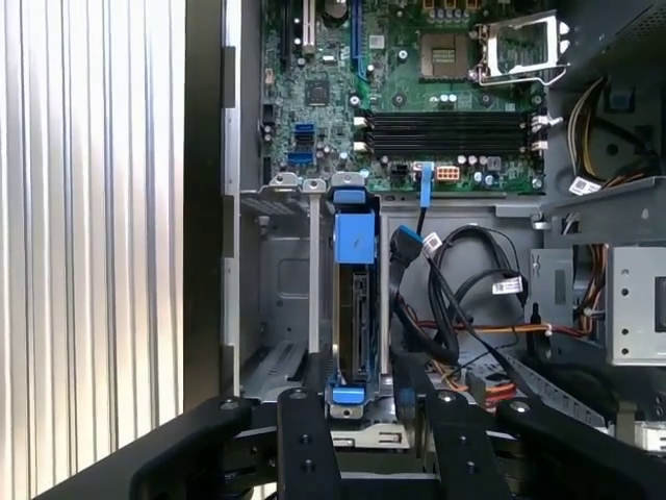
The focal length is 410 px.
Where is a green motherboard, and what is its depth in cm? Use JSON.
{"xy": [378, 99], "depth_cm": 36.2}
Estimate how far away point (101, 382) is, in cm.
39.0
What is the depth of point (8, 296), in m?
0.397
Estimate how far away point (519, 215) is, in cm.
36.2
